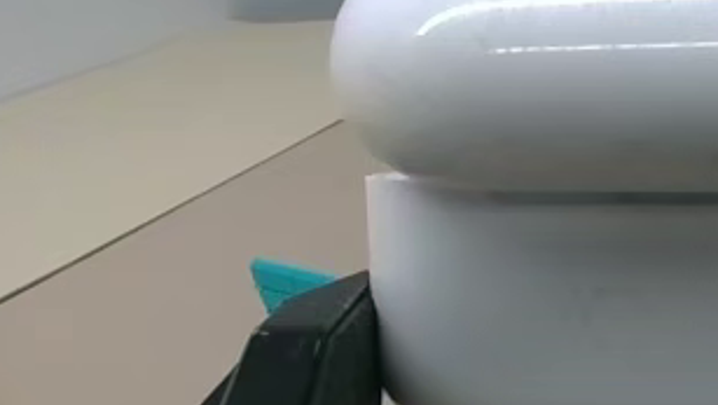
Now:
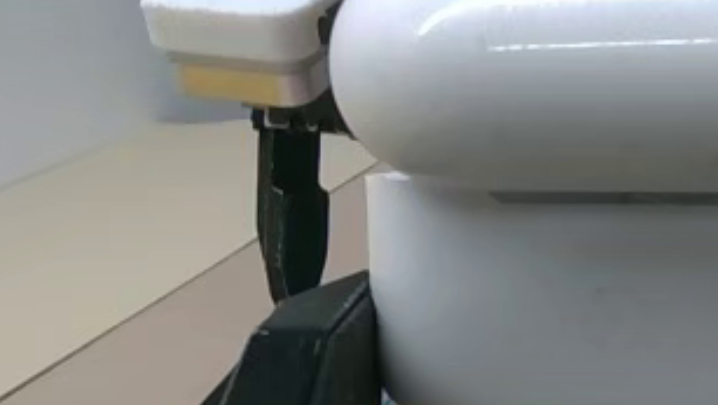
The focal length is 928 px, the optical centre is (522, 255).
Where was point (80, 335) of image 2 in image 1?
[173, 201]
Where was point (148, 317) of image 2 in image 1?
[238, 188]
